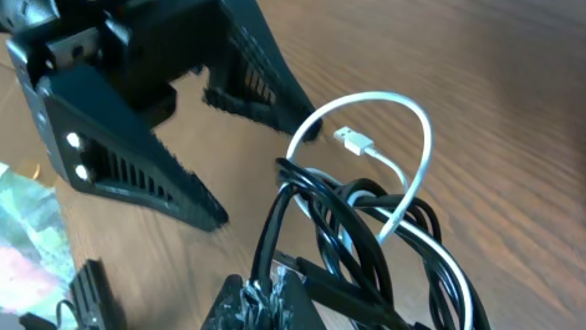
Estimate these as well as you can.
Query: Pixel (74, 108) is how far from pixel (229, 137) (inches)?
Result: roughly 17.8 in
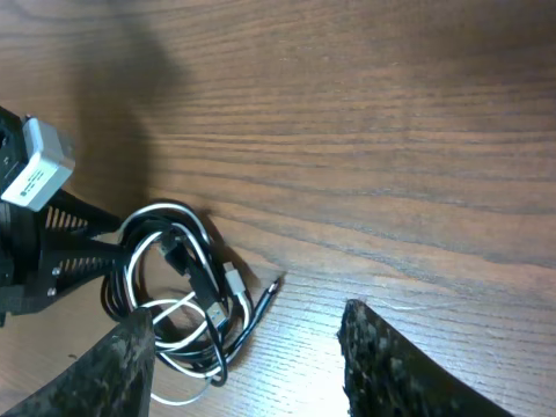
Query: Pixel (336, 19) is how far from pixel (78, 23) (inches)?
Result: roughly 9.9 in
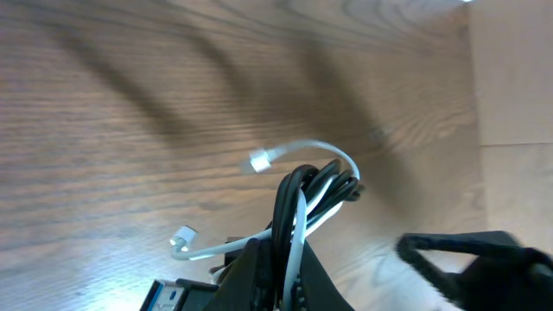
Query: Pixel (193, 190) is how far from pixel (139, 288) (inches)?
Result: roughly 4.1 in
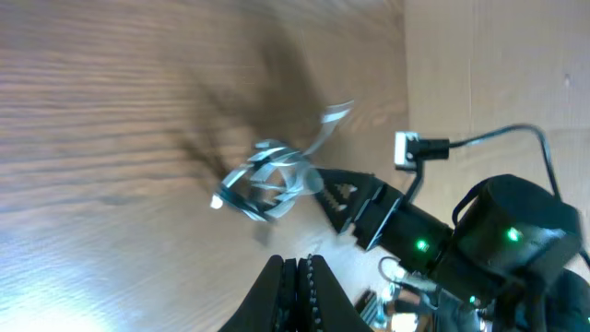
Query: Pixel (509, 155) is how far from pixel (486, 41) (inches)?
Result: roughly 11.8 in
